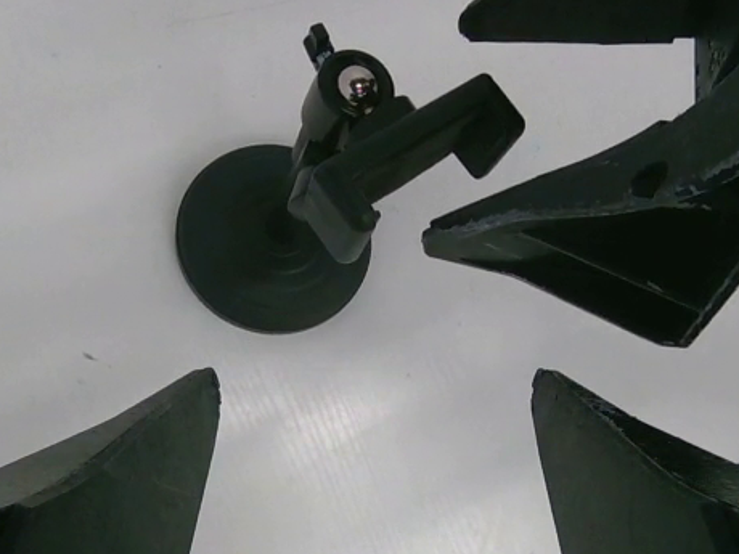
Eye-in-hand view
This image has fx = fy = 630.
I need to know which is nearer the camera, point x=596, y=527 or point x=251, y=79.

point x=596, y=527

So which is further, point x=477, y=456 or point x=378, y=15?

point x=378, y=15

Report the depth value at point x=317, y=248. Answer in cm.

36.2 cm

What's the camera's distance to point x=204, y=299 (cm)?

34.5 cm

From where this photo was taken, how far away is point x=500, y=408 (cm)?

38.6 cm

